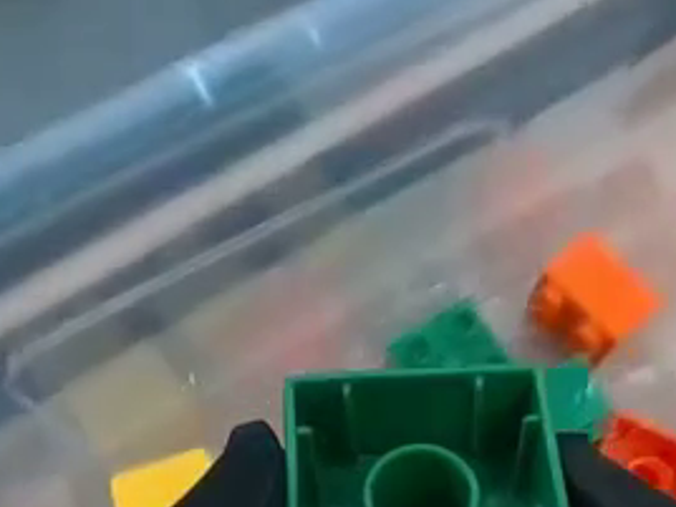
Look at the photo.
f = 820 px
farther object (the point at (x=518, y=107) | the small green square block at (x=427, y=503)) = point at (x=518, y=107)
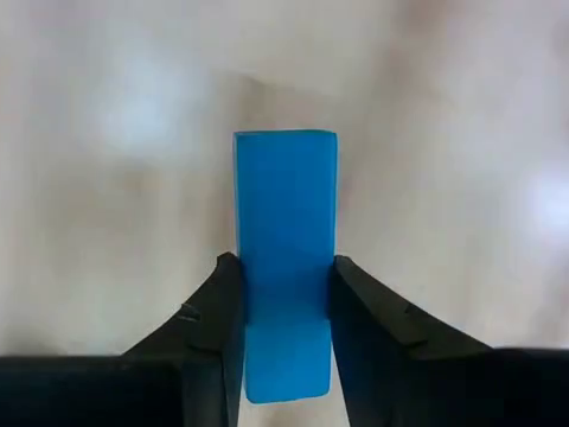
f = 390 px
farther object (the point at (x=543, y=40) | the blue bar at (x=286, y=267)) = point at (x=543, y=40)
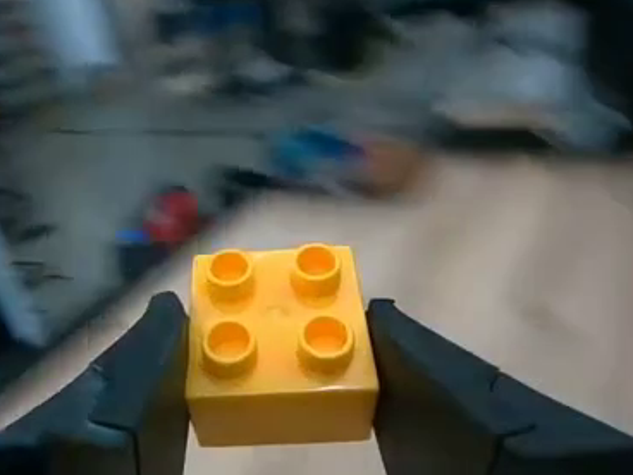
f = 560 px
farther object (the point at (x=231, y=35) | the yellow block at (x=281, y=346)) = point at (x=231, y=35)
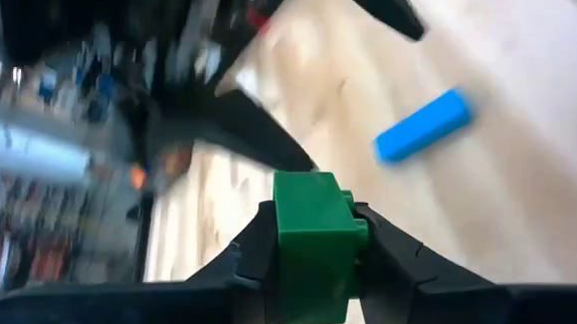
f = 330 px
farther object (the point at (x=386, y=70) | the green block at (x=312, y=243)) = point at (x=386, y=70)
